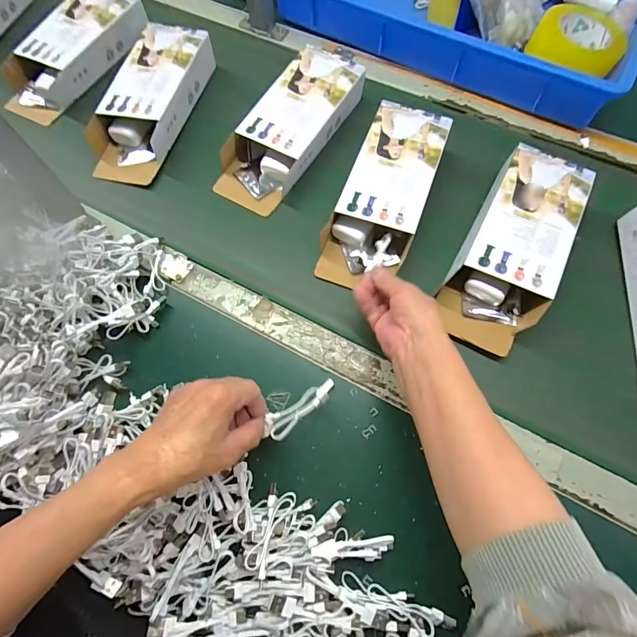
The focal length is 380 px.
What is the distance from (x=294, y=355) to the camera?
1.390 feet

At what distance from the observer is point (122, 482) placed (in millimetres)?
267

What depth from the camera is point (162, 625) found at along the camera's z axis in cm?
32.0

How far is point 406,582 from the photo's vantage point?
0.35 metres

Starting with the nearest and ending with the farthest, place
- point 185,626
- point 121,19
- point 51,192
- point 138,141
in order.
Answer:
point 185,626, point 51,192, point 138,141, point 121,19

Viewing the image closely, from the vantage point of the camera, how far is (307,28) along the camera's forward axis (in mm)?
619

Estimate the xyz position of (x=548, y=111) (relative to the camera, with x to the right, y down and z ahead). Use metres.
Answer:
(0.323, -0.290, 0.537)

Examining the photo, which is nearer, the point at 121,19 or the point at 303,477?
the point at 303,477

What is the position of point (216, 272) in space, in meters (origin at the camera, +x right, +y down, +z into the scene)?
(-0.127, -0.057, 0.480)

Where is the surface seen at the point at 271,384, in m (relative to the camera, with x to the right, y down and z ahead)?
(-0.051, 0.072, 0.418)

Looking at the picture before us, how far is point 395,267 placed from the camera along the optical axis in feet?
1.53

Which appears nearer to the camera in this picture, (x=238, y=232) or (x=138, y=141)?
(x=138, y=141)

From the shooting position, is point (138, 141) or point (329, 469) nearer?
point (329, 469)

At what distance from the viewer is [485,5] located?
0.57 m

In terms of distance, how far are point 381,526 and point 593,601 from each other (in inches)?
7.33

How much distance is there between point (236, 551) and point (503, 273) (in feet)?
1.26

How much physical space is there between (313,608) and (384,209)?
403mm

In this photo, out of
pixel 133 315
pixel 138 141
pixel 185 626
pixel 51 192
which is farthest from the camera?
pixel 138 141

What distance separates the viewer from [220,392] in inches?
12.22

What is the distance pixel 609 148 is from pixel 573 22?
8.47 inches

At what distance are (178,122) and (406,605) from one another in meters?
0.64

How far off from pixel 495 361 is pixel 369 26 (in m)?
0.53

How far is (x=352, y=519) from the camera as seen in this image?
14.45 inches
